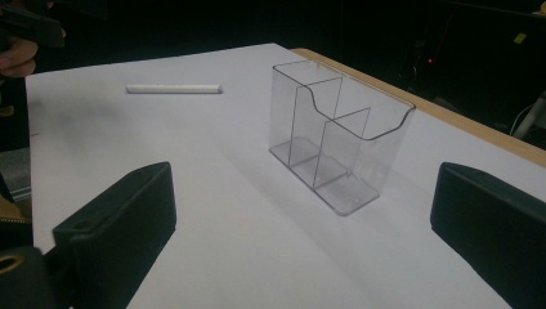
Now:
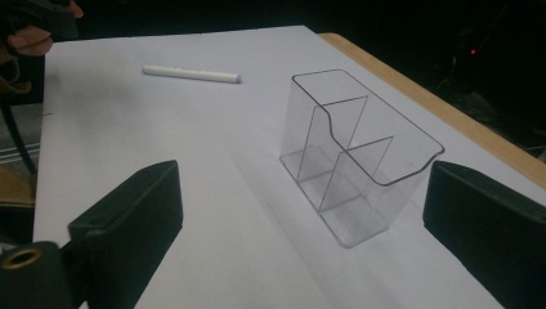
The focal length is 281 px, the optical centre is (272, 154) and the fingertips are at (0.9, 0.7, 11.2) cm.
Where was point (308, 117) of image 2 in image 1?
[292, 100]
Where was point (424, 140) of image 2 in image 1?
[396, 105]
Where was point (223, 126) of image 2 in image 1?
[211, 130]
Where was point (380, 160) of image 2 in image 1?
[364, 126]
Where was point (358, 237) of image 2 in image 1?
[353, 206]
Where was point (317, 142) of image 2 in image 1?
[302, 134]
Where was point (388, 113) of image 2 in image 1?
[363, 87]
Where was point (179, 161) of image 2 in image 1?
[171, 163]
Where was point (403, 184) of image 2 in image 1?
[386, 141]
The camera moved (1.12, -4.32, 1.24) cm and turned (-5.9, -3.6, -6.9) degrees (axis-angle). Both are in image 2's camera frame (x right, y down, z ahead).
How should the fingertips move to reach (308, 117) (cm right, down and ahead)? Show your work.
In image 1: (292, 100)
Lens distortion: small
Corrected for the turn = (292, 100) rotated by (5.9, 3.6, 6.9) degrees = (319, 73)
Parallax in y = 73 - 117 = -44 px
Pixels from centre = 73 - 154 = -81 px
Depth = (focal length * move down - pixels from centre * move ahead) / parallax = (281 * (-4.32) - (-81) * 1.24) / (-44) = (-1213.92 - (-100.44)) / (-44) = -1113.48 / (-44) = 25.3 cm
Right of the camera = (x - centre x) * depth / focal length = (308 - 272) * 25.3 / 281 = 3.2 cm
Down from the camera = (y - centre y) * depth / focal length = (117 - 154) * 25.3 / 281 = -3.3 cm
Offset = (right, down, depth) - fingertips = (3.2, -3.3, 25.3) - (0.9, 0.7, 11.2) = (2.3, -4.0, 14.1) cm
Would closing now pinch that exact spot? no
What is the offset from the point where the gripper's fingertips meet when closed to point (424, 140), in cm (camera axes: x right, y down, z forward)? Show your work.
In image 1: (396, 105)
Lens distortion: small
Corrected for the turn = (396, 105) rotated by (5.9, 3.6, 6.9) degrees = (428, 90)
Parallax in y = 90 - 140 = -50 px
Pixels from centre = 90 - 154 = -64 px
Depth = (focal length * move down - pixels from centre * move ahead) / parallax = (281 * (-4.32) - (-64) * 1.24) / (-50) = (-1213.92 - (-79.36)) / (-50) = -1134.56 / (-50) = 22.7 cm
Right of the camera = (x - centre x) * depth / focal length = (424 - 272) * 22.7 / 281 = 12.3 cm
Down from the camera = (y - centre y) * depth / focal length = (140 - 154) * 22.7 / 281 = -1.1 cm
Offset = (right, down, depth) - fingertips = (12.3, -1.1, 22.7) - (0.9, 0.7, 11.2) = (11.4, -1.8, 11.5) cm
Would closing now pinch that exact spot? no
